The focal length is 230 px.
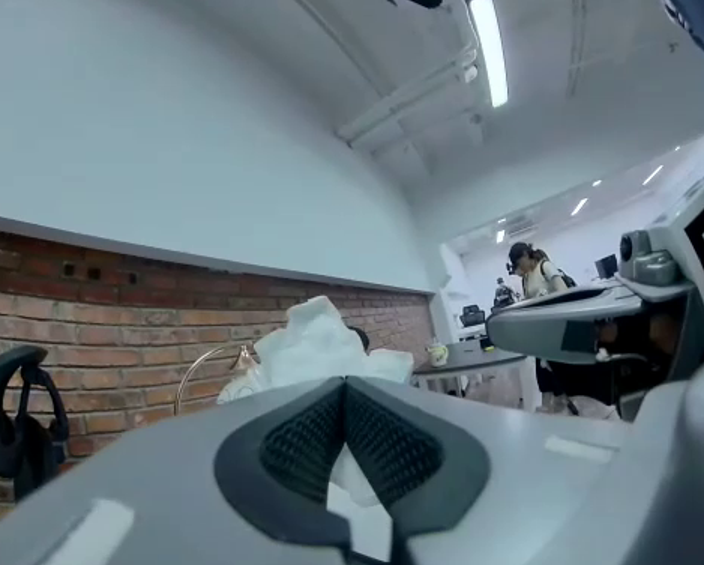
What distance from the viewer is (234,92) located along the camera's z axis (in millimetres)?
841

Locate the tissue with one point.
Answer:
(314, 343)

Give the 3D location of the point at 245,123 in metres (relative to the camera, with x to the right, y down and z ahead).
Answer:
(-0.502, -0.745, 0.867)

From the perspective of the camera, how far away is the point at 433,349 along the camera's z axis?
1642 mm

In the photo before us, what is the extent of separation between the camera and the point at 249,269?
2.592 ft

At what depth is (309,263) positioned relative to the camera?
1.02 metres

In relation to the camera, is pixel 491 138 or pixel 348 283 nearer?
pixel 348 283

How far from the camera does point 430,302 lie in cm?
298.0

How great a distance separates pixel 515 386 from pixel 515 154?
302.5 cm

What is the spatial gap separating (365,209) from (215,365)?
1504 millimetres

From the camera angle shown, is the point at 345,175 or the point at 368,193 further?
the point at 368,193

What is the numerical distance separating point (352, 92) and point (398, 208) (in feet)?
4.50

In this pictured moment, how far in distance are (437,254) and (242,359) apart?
297.0 centimetres

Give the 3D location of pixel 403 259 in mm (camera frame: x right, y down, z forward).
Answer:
(504, -228, 2196)

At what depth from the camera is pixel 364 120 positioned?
5.364ft

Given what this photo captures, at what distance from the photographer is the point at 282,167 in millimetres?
1032

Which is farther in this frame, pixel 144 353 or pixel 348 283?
pixel 348 283

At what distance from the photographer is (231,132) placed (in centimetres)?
79.3
